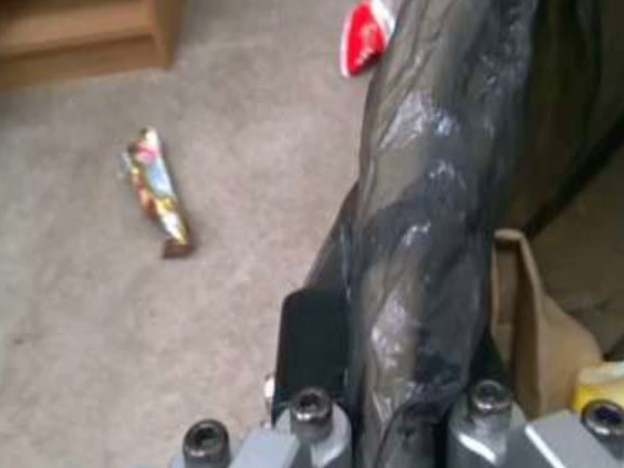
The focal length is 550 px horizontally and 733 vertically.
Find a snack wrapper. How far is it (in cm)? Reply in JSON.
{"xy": [145, 163], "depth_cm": 79.0}
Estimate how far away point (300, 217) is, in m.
0.743
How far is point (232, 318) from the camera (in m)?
0.666
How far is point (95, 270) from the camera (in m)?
0.727
